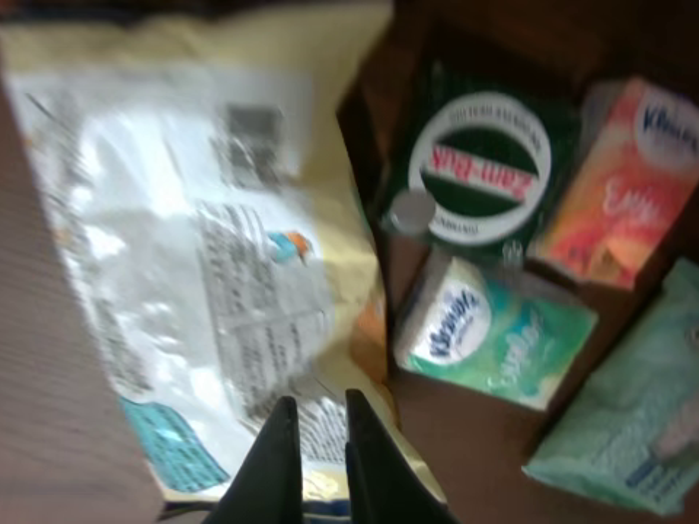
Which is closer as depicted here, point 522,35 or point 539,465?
point 522,35

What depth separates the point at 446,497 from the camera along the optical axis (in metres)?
0.260

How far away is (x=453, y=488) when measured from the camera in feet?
0.850

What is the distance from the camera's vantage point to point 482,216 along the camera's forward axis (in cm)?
18.8

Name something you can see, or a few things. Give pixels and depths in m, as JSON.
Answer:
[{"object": "round green tin", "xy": [472, 153], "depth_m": 0.180}, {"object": "orange tissue pack", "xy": [624, 184], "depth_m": 0.190}]

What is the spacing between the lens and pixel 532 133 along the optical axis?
18.1 centimetres

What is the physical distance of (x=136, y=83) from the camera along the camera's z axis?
0.442ft

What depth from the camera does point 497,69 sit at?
0.196 m

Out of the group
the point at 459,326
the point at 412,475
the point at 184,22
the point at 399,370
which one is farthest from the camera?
the point at 399,370

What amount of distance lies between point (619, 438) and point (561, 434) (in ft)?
0.082

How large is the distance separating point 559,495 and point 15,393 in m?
0.287

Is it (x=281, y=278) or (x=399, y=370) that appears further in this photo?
(x=399, y=370)

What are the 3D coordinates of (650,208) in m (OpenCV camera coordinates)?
(0.118, -0.021, 0.196)

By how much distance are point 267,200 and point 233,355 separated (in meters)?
0.058

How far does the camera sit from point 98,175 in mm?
142

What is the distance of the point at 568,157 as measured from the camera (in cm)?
18.8

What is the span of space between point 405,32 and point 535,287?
116 mm

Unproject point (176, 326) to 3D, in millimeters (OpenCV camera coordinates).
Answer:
(-60, 23, 160)
